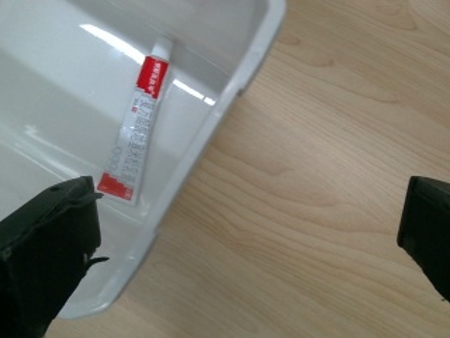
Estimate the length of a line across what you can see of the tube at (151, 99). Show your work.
Physical span ~ 13.3 cm
Opposite edges: (116, 196), (171, 47)
Apparent span = sqrt((171 - 116)**2 + (196 - 47)**2) = 159 px
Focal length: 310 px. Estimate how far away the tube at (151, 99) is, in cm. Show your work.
Depth = focal length * physical span / apparent span = 310 * 13.3 / 159 = 25.9 cm
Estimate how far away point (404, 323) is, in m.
0.256
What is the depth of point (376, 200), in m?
0.256
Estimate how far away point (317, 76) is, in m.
0.256
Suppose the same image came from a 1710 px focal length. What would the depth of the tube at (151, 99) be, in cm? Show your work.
Depth = focal length * physical span / apparent span = 1710 * 13.3 / 159 = 143.0 cm
